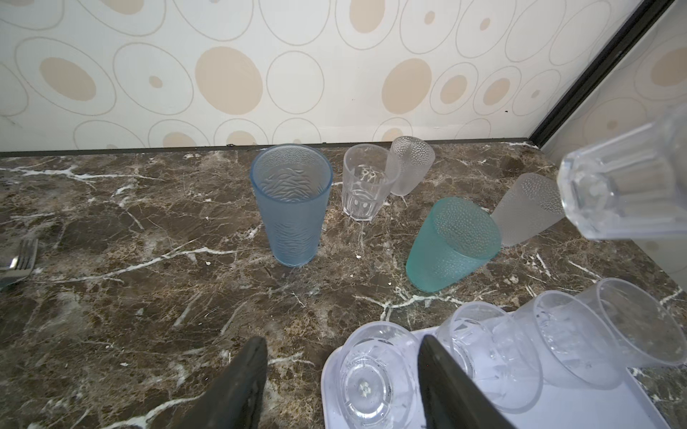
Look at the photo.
From the camera's view, which side of the tall blue tumbler at (292, 173) should I push, left or right, to slide it toward the frosted tumbler at (456, 243)?
(A) right
(B) left
B
A guess about which side of the frosted tumbler at (456, 243) the tall blue tumbler at (292, 173) is on turned out correct. Which side was guessed, left or right?
(A) left
(B) right
A
